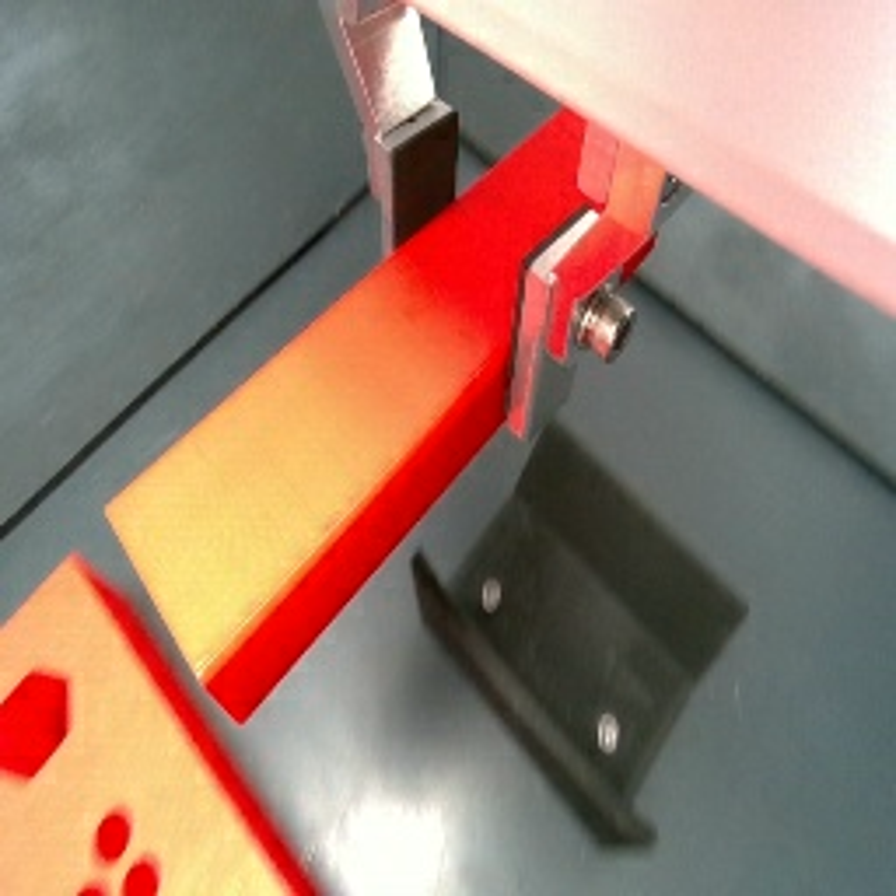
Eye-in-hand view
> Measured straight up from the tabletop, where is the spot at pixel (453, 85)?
2.4 centimetres.
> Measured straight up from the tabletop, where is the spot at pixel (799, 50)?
25.6 centimetres.
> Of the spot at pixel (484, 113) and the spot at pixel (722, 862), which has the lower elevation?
The spot at pixel (722, 862).
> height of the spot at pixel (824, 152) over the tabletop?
25.4 centimetres.
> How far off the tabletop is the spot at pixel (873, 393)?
2.5 centimetres.
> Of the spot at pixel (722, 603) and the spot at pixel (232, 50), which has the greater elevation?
The spot at pixel (232, 50).
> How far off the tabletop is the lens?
29.4 centimetres.
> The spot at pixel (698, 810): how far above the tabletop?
0.0 centimetres.
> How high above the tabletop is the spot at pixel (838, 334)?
3.3 centimetres.
